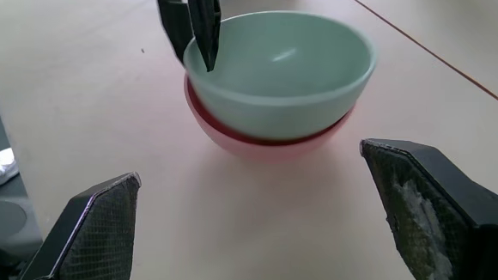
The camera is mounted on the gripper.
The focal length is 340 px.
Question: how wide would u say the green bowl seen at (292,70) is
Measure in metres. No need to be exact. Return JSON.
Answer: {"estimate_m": 0.11}

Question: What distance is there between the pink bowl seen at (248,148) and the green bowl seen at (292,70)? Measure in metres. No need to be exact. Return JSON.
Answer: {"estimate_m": 0.09}

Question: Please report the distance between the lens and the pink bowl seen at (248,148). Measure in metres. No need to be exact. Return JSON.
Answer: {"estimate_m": 0.23}

